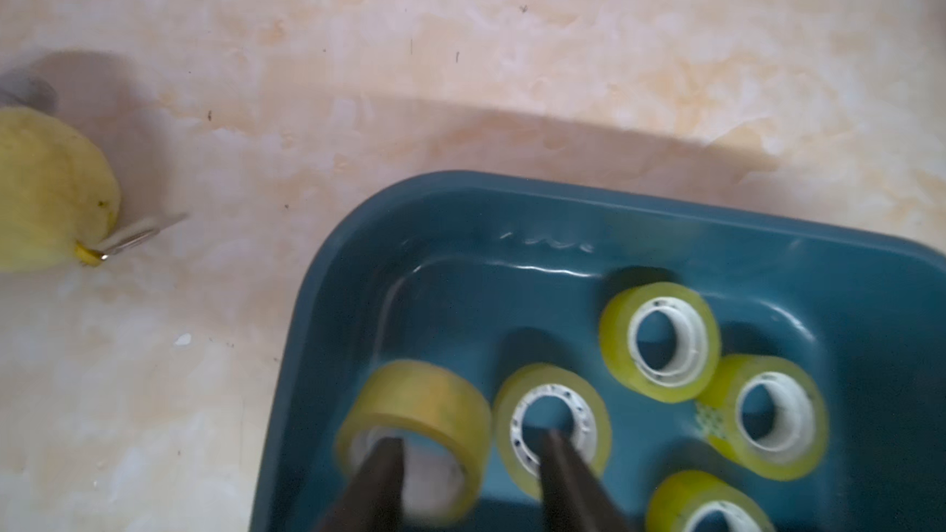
The separation between the fingertips and the yellowish tape roll @ [690, 497] measures 0.121 m.
